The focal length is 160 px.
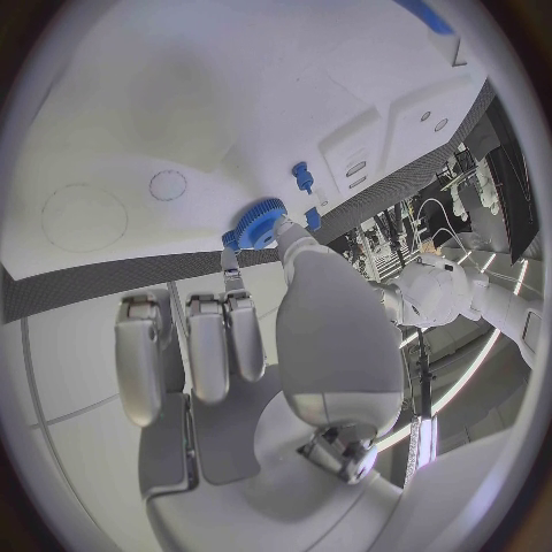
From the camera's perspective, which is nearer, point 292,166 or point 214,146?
point 214,146

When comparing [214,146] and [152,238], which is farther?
[152,238]

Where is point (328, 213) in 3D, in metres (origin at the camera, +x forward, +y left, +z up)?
(0.282, -0.113, 0.099)

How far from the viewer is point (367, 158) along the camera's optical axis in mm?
122

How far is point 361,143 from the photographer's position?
99 millimetres

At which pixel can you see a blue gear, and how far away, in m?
(255, 221), 0.150 m

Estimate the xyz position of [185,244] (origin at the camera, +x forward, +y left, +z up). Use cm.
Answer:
(15.4, 9.3, 2.8)

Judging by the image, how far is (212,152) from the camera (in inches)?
2.93

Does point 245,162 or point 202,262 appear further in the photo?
point 202,262

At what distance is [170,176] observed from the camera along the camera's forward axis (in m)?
0.073

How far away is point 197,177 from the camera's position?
0.280 ft

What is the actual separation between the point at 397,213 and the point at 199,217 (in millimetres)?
774

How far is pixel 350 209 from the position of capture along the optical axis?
319 mm

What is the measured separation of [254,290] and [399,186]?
1.072 metres

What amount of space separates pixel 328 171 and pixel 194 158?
128 millimetres

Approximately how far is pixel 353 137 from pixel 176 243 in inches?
7.04

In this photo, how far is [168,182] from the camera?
76 mm

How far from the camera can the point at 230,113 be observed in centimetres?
5.8
